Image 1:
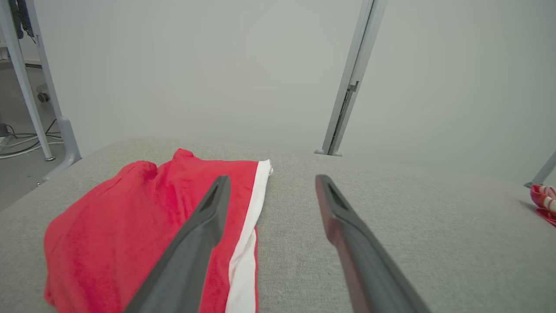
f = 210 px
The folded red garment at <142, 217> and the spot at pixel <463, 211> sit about 457 mm from each other.
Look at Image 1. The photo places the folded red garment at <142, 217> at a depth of 183 mm.
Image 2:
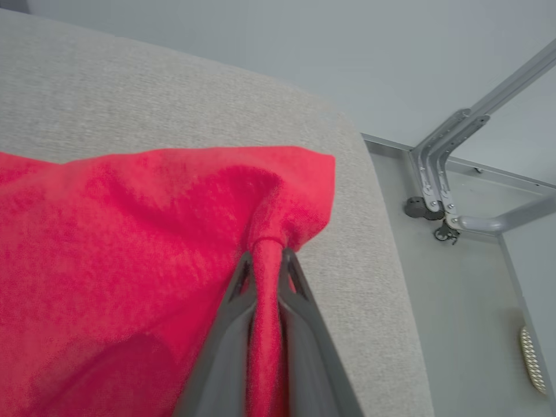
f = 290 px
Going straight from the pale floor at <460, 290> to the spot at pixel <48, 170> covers 929 mm.
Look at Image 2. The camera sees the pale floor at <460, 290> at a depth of 788 mm.
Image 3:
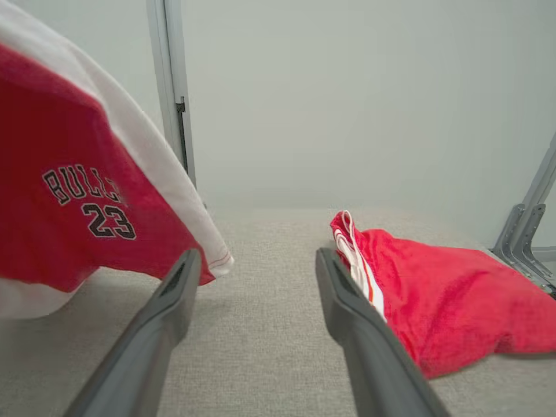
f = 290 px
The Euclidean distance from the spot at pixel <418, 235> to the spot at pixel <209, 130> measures 534 mm.
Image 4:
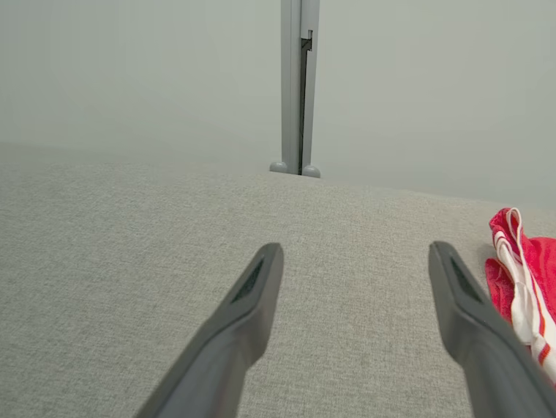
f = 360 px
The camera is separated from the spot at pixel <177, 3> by 720 mm.
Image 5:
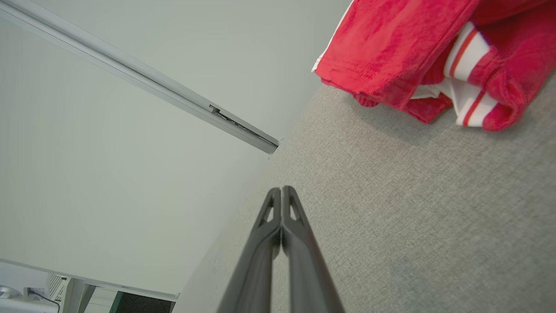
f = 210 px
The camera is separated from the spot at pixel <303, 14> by 591 mm.
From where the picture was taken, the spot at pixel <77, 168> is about 752 mm away.
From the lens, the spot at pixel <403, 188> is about 175 mm away.
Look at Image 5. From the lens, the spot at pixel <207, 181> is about 832 mm away.
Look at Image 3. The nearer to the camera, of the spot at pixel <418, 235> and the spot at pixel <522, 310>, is the spot at pixel <522, 310>.
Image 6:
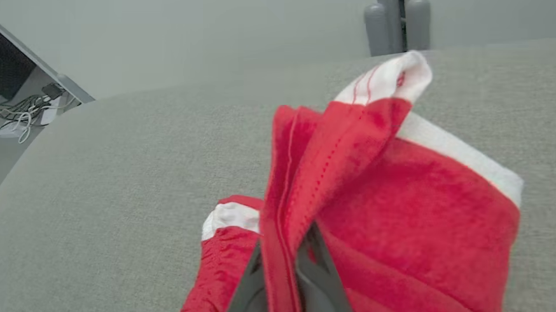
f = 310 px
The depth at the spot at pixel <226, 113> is 353 mm.
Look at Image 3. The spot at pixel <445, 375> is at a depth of 207 mm.
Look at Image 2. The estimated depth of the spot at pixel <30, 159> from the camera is 145 mm.
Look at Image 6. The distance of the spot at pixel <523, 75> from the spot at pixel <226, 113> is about 271 mm.
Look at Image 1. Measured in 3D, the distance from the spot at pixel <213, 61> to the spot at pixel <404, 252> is 717 mm.
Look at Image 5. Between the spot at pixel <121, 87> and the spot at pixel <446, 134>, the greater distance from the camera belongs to the spot at pixel <121, 87>.
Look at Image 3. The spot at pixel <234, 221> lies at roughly 408 mm from the camera.
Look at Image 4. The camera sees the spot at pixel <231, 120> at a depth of 806 mm.
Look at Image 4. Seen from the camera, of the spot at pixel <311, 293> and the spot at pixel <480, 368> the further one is the spot at pixel <311, 293>.
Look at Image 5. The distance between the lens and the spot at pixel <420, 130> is 188 mm.
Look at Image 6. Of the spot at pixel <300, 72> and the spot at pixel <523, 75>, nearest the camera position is the spot at pixel <523, 75>.
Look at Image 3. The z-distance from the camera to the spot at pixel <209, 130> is 721 mm.
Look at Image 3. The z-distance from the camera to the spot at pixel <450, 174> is 835 mm.
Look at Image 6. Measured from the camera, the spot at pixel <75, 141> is 460 mm away.
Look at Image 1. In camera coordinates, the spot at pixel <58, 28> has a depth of 638 mm.
